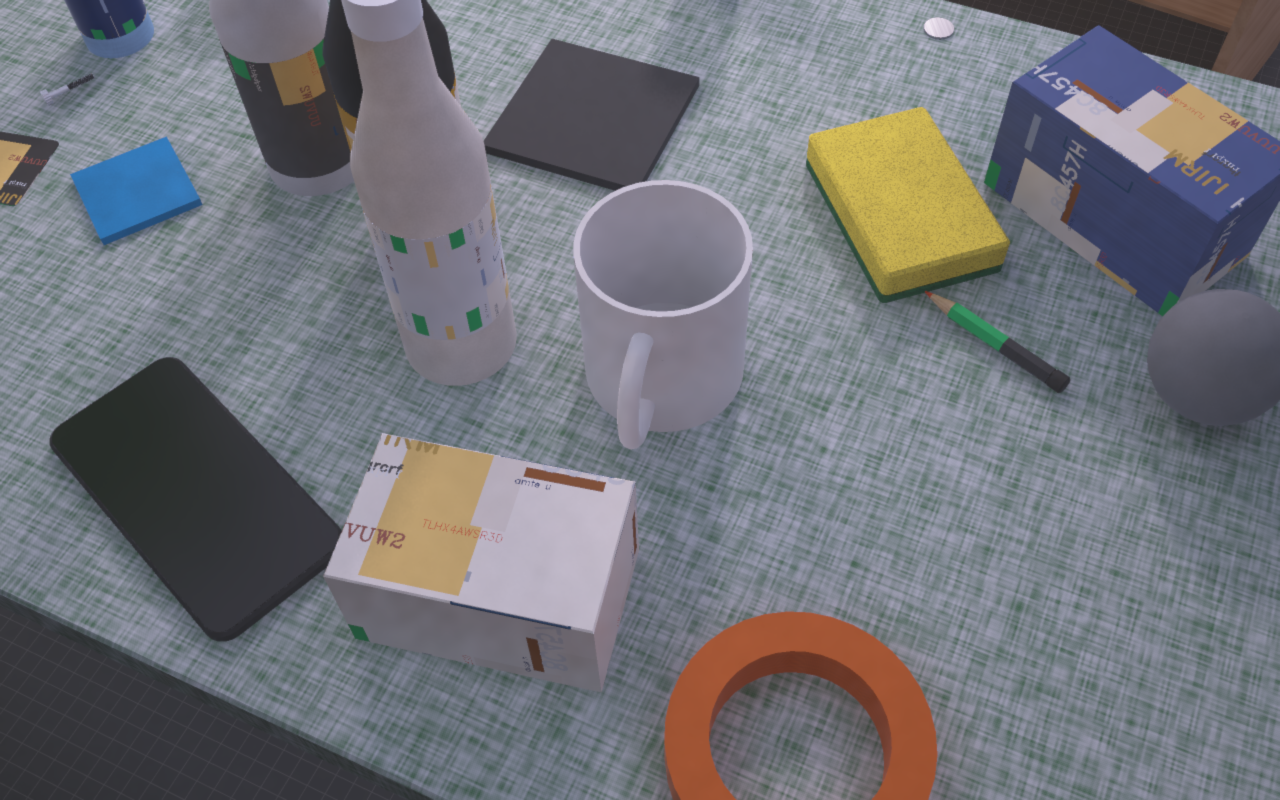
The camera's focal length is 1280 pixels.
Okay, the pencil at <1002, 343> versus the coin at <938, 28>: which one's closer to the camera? the pencil
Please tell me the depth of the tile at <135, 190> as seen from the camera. 74.4 centimetres
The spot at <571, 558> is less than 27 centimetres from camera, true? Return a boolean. false
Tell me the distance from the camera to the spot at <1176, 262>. 65.2 centimetres
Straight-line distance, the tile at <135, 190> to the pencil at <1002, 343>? 49.7 centimetres
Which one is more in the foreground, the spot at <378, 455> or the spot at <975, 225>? the spot at <378, 455>
